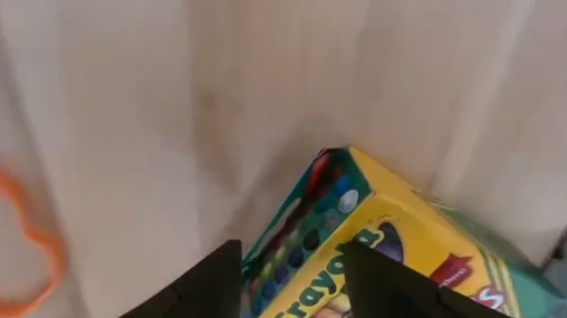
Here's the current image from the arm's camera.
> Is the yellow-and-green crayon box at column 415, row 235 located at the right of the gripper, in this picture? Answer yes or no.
yes
